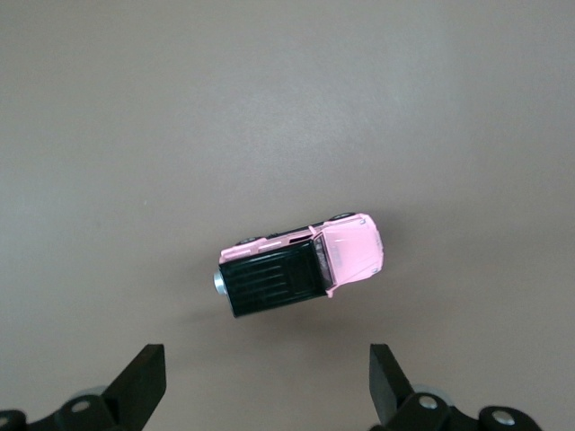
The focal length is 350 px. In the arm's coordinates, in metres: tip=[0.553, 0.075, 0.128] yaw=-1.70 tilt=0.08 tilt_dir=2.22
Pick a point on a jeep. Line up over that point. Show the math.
Jeep: at (303, 264)
Where the gripper would land: (282, 288)
Gap right in the picture ≈ 0.015 m
Gap up in the picture ≈ 0.017 m
Picture right, in the arm's axes = (cos(yaw), sin(yaw)) = (cos(-1.70), sin(-1.70)) = (-0.129, -0.992)
Picture up, in the arm's axes = (-sin(yaw), cos(yaw)) = (0.992, -0.129)
Move = gap right * picture right + gap up * picture up = 0.015 * (-0.129, -0.992) + 0.017 * (0.992, -0.129) = (0.015, -0.017) m
Target = tip + move = (0.553, 0.075) + (0.015, -0.017) = (0.568, 0.058) m
Distance to move = sqrt(0.015^2 + (-0.017)^2) = 0.023 m
Lined up to begin with (within 0.02 m)? 0.023 >= 0.02, so no
